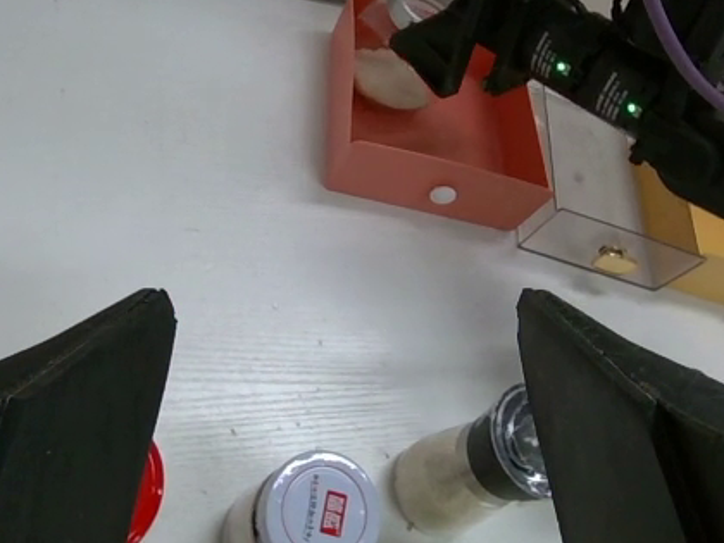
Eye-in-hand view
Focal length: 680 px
**depth from camera for the spot at (319, 364)**
about 47.6 cm

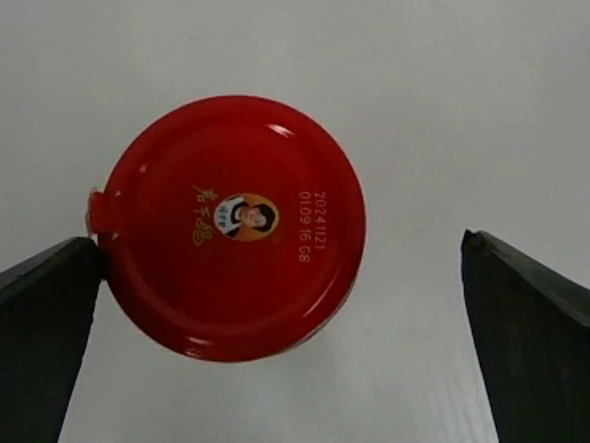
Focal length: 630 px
**depth from camera for the spot at (403, 431)**
about 27.1 cm

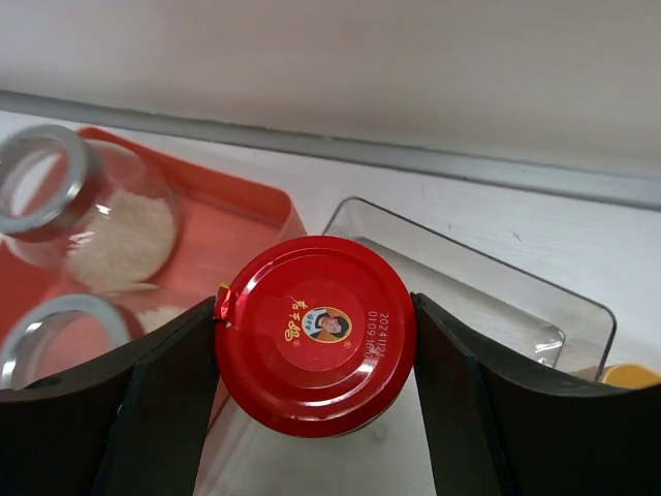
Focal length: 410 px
**depth from camera for the spot at (428, 130)**
about 31.0 cm

